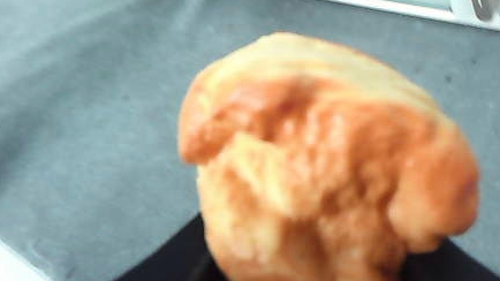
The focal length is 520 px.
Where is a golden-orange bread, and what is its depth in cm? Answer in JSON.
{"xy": [325, 180], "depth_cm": 7.6}
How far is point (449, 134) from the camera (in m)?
0.09
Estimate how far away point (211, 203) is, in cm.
8.1
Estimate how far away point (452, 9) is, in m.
0.35
